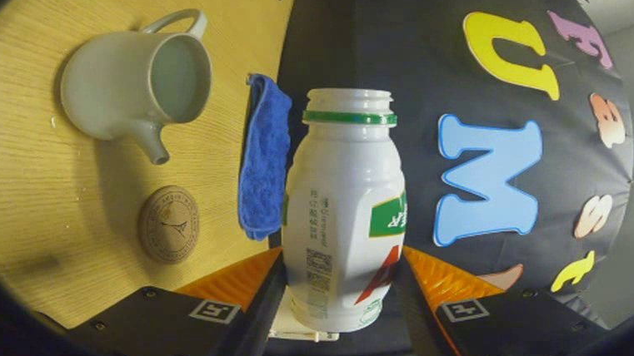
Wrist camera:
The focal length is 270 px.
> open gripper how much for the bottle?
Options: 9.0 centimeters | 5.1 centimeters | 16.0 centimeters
5.1 centimeters
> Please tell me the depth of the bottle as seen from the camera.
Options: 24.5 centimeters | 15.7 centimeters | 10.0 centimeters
10.0 centimeters
